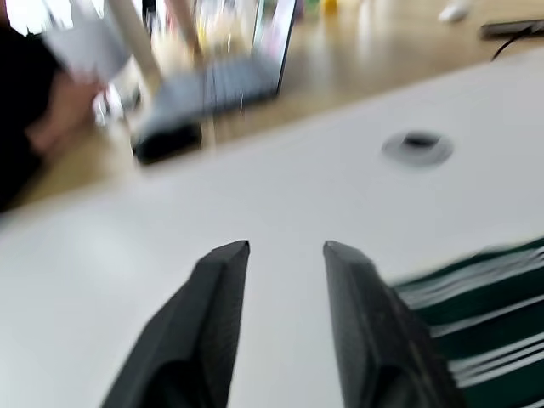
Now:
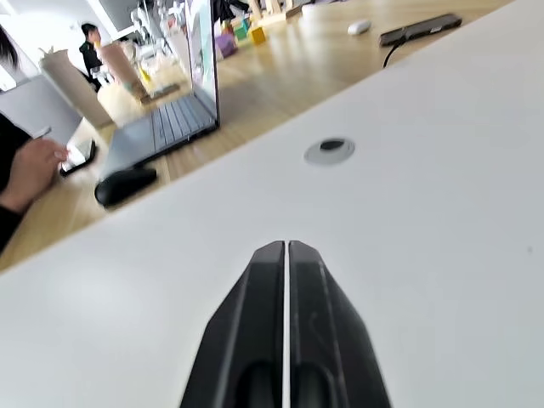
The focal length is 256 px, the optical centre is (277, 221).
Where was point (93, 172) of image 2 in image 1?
[132, 120]
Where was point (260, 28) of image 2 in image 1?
[334, 0]
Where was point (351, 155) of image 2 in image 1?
[447, 159]
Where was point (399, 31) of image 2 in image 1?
[502, 27]
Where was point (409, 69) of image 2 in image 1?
[519, 70]
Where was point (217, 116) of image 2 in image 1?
[278, 82]
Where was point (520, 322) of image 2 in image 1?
out of view
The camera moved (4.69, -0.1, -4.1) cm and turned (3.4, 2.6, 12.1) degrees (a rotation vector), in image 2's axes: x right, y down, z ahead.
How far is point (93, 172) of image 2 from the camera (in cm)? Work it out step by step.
Match in image 1: (132, 120)
Lens distortion: small
With the camera's turn undone = (132, 120) rotated by (-3.4, -2.6, -12.1) degrees = (102, 168)
Shift in x = 102 - 93 = 9 px, too small to triangulate
Estimated depth ≈ 51.2 cm
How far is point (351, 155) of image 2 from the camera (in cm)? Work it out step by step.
Match in image 1: (447, 159)
Lens distortion: small
With the camera's turn undone = (447, 159) rotated by (-3.4, -2.6, -12.1) degrees = (414, 145)
Shift in x = 414 - 351 = 63 px
Pixels from centre = 414 - 277 = 137 px
Depth = (focal length · move right - pixels from centre · move ahead) / shift = (256 · 4.69 - 137 · (-4.1)) / 63 = (1200.64 - (-561.7)) / 63 = 1762.34 / 63 = 28.0 cm
